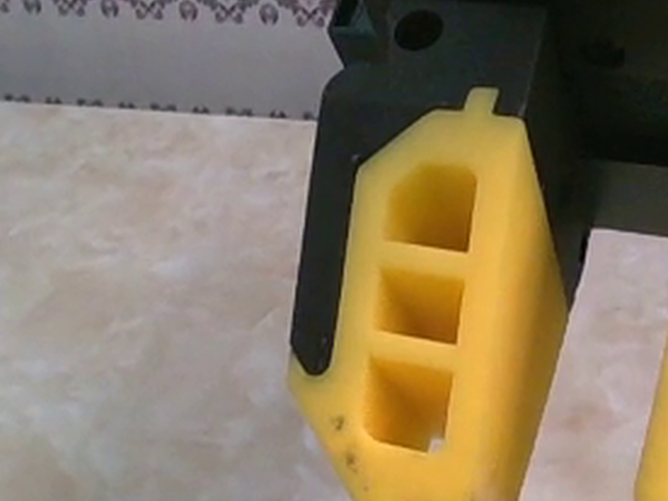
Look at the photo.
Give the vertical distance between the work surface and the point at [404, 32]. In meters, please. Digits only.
0.212
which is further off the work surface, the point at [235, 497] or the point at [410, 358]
point at [410, 358]
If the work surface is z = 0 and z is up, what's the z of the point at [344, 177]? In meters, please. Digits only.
0.199
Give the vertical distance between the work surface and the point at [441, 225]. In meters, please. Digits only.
0.192
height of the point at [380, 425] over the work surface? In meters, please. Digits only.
0.174
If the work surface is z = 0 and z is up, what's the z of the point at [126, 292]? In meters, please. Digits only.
0.000
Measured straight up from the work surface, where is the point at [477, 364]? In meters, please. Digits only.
0.184
